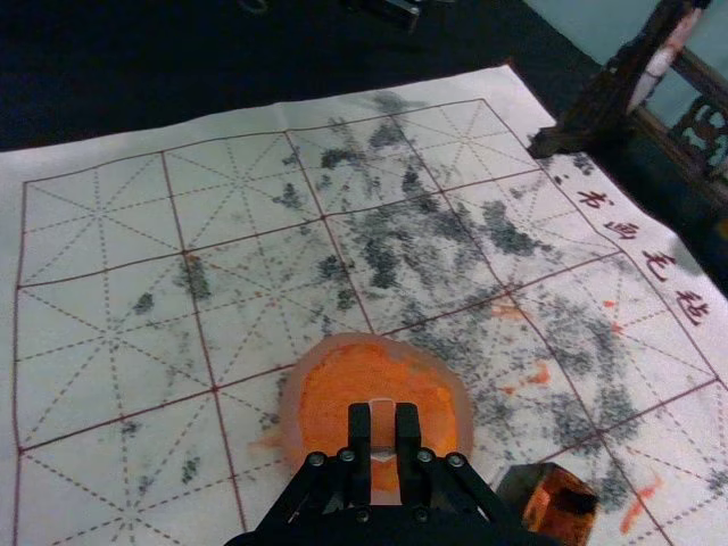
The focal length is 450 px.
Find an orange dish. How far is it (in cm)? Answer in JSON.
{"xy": [331, 393], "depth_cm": 23.4}
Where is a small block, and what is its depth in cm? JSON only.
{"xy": [383, 431], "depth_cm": 15.0}
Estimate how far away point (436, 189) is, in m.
0.354
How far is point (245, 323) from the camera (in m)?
0.274
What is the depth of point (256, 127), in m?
0.373
